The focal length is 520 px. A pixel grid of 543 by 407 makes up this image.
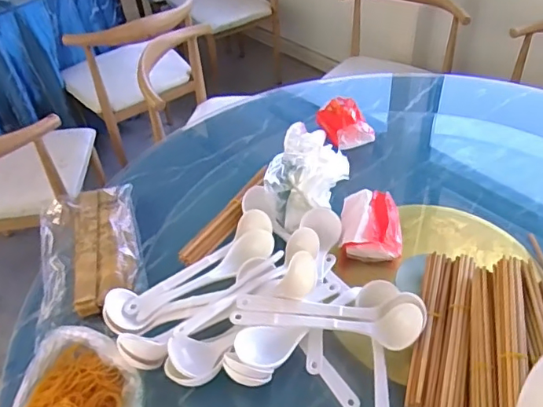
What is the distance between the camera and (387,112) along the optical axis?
1.283m

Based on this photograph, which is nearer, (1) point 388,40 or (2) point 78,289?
(2) point 78,289

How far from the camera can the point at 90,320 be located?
2.961ft

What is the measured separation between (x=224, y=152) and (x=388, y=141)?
376 millimetres

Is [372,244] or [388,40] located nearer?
[372,244]

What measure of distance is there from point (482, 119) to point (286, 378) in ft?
2.664

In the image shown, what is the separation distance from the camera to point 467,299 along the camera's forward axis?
789 millimetres

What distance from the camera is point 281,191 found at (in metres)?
0.974

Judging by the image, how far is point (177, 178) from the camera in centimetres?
114.5

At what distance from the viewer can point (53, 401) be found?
0.768 metres

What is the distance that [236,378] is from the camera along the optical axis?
73.3 cm

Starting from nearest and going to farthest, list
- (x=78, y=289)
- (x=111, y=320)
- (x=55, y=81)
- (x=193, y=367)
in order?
(x=193, y=367) < (x=111, y=320) < (x=78, y=289) < (x=55, y=81)

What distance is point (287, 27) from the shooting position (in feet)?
8.564

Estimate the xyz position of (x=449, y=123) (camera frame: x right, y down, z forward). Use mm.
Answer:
(428, -192, 1232)

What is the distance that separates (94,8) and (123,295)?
1612mm

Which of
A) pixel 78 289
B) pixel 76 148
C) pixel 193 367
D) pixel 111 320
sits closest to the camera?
pixel 193 367

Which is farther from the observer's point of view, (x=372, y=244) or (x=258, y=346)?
(x=372, y=244)

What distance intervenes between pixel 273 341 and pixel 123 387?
0.757 feet

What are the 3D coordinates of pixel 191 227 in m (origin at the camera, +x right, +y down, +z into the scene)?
(-0.160, 0.048, 1.056)

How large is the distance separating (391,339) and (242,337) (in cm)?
22.1

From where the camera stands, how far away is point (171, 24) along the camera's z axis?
1830 millimetres

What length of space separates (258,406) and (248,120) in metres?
0.707

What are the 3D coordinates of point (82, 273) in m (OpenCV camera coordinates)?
(-0.332, 0.122, 0.934)
